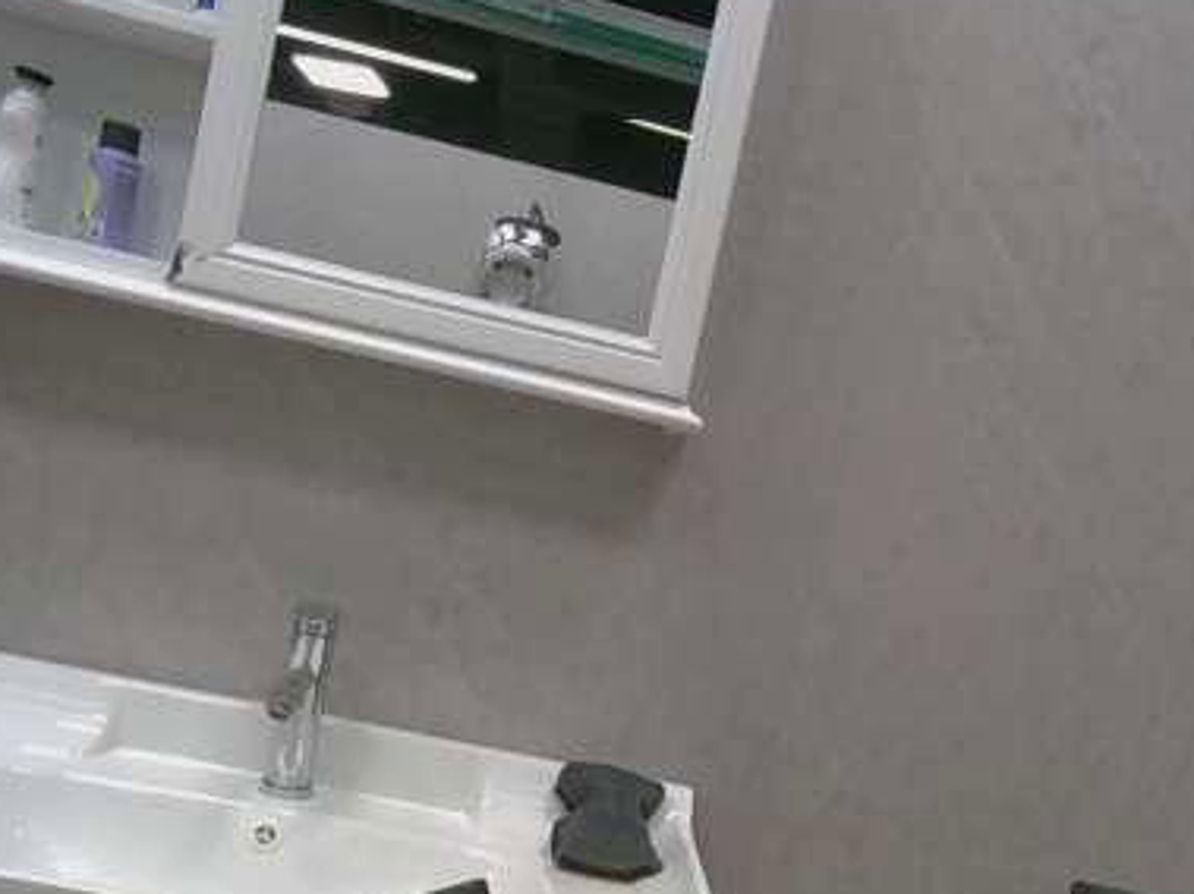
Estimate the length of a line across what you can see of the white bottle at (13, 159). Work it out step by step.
True span ≈ 13.9 cm
Edges: (3, 221), (28, 69)
Apparent span = √((28 − 3)² + (221 − 69)²) = 154 px
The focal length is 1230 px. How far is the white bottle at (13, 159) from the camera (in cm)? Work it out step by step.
Distance from the camera = focal length × true span ÷ apparent span = 1230 × 13.9 ÷ 154 = 111.0 cm
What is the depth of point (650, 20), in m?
1.116
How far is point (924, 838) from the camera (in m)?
1.327
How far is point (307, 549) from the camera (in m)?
1.224
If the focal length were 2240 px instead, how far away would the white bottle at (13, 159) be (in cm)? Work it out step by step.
Distance from the camera = focal length × true span ÷ apparent span = 2240 × 13.9 ÷ 154 = 202.2 cm
